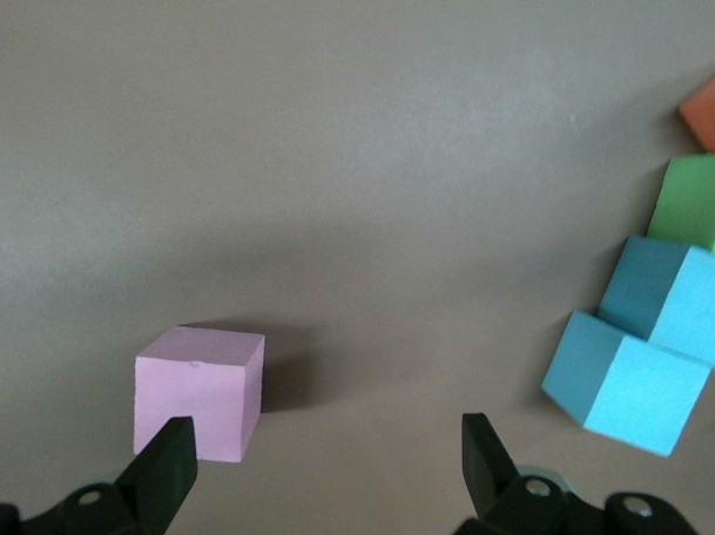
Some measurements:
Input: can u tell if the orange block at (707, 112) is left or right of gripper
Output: Right for the orange block at (707, 112).
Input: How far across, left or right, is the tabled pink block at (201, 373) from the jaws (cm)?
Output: About 7.7 cm left, I think.
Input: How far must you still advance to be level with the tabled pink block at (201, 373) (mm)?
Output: Still 88 mm.
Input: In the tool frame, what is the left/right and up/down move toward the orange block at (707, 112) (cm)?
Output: The gripper should go 23.1 cm right and 13.5 cm up.
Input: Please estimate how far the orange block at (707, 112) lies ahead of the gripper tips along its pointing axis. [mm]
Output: Approx. 134 mm.
